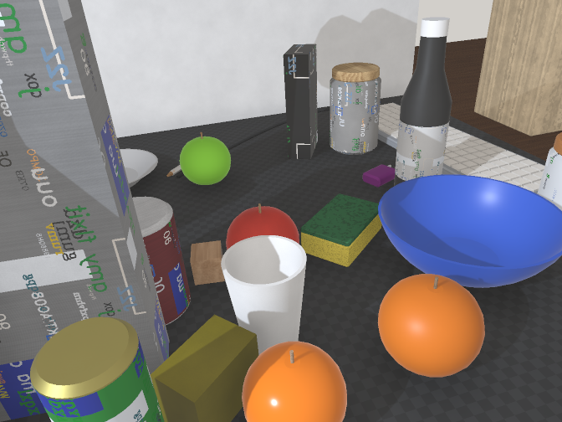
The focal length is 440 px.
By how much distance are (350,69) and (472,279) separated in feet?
1.38

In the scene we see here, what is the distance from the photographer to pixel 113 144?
0.29 m

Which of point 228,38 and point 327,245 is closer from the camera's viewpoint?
point 327,245

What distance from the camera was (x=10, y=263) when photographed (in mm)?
277

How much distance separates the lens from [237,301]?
0.34m

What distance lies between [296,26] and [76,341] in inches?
31.69

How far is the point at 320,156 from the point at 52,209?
0.54 m

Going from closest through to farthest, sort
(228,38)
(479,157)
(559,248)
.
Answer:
1. (559,248)
2. (479,157)
3. (228,38)

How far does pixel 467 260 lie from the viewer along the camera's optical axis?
0.48 meters

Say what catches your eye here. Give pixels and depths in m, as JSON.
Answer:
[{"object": "block", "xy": [206, 373], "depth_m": 0.303}, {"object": "cup", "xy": [271, 301], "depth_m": 0.330}, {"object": "bowl", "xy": [474, 229], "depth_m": 0.518}]

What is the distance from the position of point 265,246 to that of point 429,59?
299mm

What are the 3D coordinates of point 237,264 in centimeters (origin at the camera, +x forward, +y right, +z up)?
(37.3, -3.7, -4.5)

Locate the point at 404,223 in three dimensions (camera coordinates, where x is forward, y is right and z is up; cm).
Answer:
(51.3, 14.5, -1.5)

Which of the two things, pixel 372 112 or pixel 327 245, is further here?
pixel 372 112

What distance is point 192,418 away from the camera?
0.974 ft

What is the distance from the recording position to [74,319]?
1.010 ft

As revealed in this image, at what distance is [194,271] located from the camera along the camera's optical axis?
0.46 meters

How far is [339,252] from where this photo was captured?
478 mm
